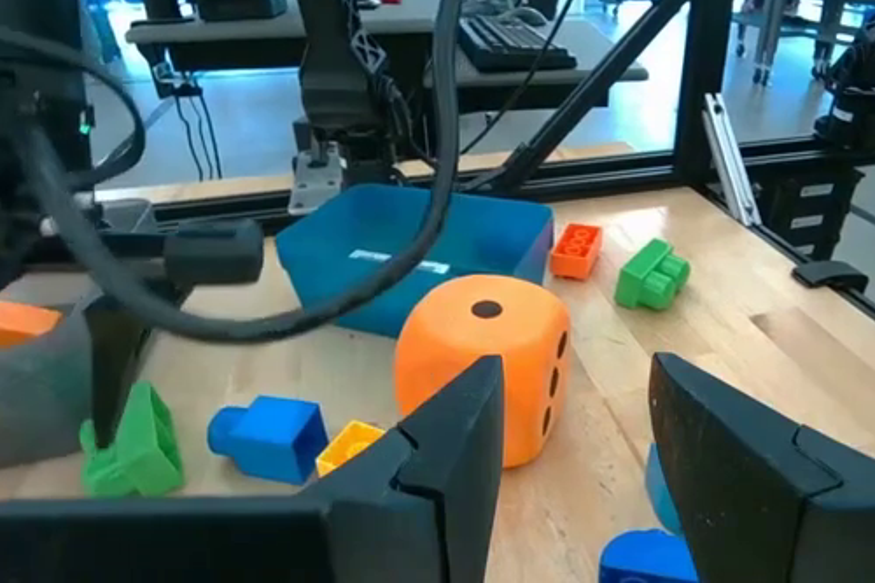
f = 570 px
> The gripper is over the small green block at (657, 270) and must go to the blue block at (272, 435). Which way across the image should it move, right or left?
left
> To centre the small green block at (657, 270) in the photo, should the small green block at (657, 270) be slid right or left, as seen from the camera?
left
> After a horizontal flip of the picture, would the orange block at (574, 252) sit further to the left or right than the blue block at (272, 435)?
left
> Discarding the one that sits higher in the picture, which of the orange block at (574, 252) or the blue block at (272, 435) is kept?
the blue block
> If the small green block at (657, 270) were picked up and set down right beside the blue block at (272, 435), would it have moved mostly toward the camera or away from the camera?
toward the camera
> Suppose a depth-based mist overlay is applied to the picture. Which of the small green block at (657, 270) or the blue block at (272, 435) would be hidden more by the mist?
the small green block
